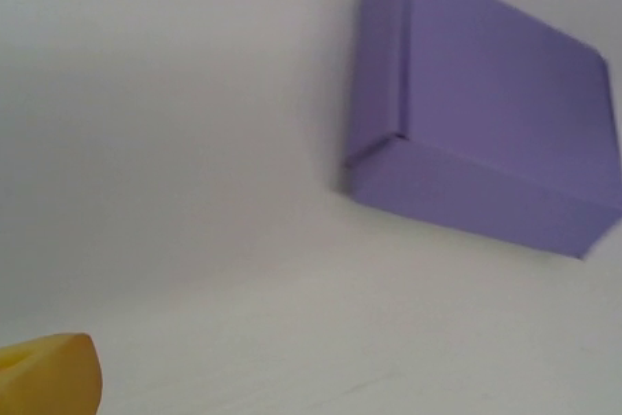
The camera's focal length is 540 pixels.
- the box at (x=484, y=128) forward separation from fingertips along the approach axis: 0.16 m
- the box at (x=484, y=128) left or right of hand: right
